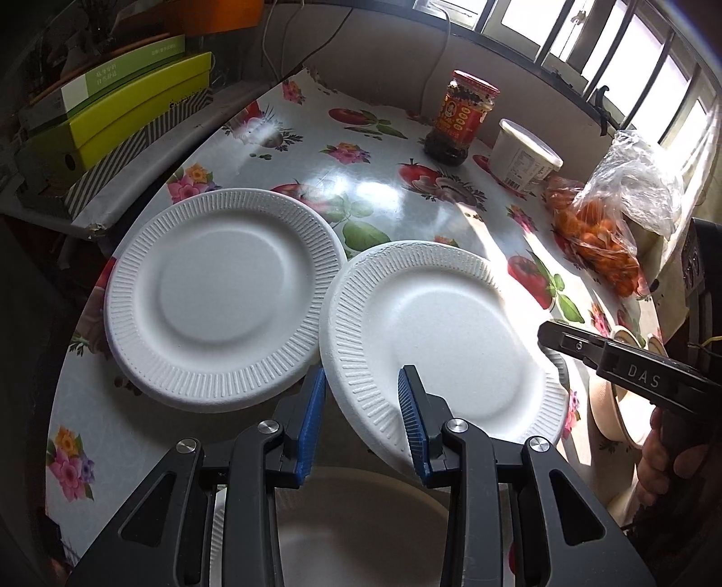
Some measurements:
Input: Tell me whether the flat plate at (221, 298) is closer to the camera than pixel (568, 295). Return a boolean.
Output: True
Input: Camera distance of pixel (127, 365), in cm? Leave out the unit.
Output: 11.5
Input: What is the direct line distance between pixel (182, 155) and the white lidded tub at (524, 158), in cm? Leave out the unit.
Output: 47.8
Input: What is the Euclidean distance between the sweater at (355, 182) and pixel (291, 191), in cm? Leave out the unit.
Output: Not in view.
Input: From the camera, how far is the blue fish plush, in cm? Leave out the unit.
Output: Not found.
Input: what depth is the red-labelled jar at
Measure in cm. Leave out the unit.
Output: 28.0
